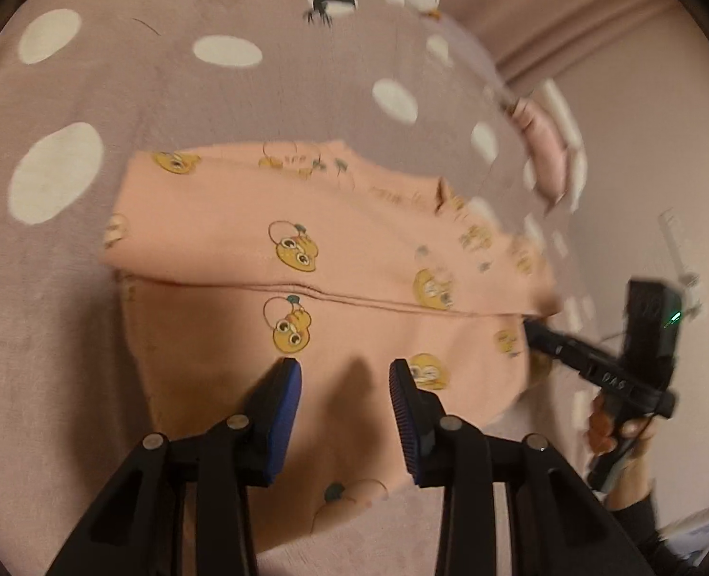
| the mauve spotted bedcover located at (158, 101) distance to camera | 0.123 m |
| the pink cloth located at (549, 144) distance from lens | 0.446 m |
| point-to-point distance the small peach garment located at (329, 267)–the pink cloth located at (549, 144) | 0.587 m |
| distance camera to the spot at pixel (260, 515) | 0.084 m |
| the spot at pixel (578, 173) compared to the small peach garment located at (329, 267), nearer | the small peach garment located at (329, 267) |
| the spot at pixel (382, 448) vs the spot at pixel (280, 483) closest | the spot at pixel (280, 483) |
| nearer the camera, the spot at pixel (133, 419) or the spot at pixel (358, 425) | the spot at pixel (133, 419) |
